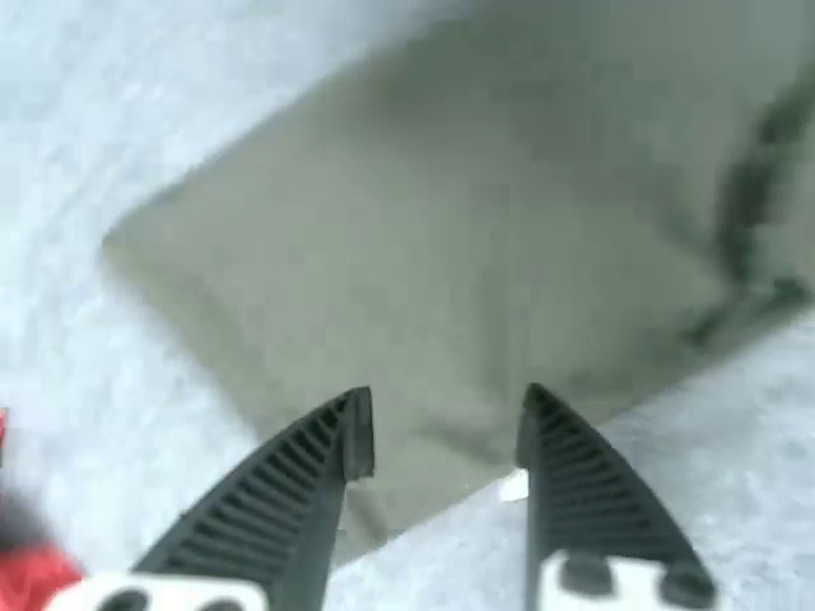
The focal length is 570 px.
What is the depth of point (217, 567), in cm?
8.1
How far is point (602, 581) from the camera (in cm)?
7.3
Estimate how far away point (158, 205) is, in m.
0.207
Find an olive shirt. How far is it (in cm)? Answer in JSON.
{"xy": [447, 243], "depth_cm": 20.8}
